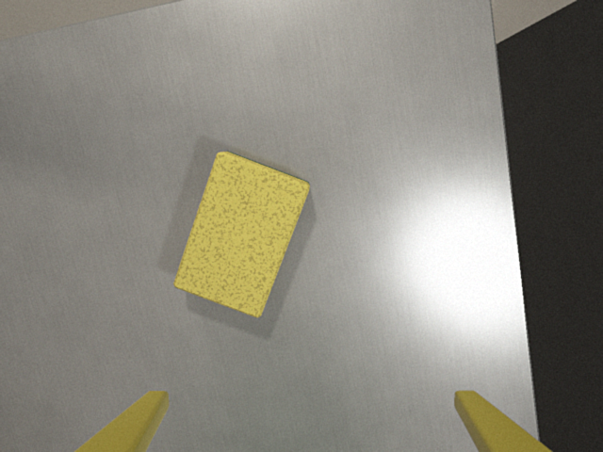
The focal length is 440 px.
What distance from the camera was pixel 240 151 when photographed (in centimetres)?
35.8

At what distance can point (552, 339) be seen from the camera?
1.002 meters

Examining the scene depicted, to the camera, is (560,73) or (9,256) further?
(560,73)

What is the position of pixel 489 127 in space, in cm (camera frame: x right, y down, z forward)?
(14.7, -7.7, 34.7)

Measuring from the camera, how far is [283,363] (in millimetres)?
392

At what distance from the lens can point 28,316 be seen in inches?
15.45

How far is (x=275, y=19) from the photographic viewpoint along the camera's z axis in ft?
1.110

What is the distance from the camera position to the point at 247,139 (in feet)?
1.169

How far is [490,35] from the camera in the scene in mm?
335

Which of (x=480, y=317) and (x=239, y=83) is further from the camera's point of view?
(x=480, y=317)

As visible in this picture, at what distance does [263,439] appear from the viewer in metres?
0.407

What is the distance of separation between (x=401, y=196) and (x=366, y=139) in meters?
0.054

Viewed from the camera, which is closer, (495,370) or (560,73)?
(495,370)

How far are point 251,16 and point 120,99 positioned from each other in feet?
0.401

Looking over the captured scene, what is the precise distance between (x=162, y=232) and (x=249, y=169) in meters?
0.100

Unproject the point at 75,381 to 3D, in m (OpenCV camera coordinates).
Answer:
(-0.205, 0.141, 0.403)

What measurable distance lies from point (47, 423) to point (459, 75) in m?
0.471
